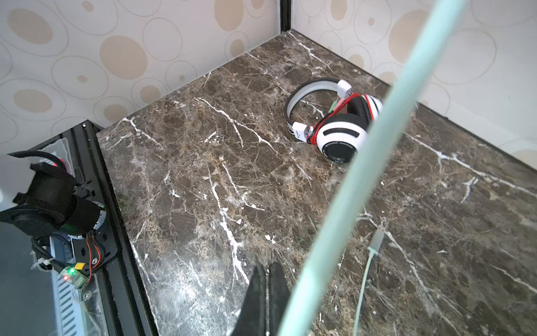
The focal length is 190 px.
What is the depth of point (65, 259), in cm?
35.3
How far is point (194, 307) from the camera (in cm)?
30.6
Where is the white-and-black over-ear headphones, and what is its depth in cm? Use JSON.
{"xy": [338, 134], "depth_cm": 34.3}
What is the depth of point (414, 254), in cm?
31.8
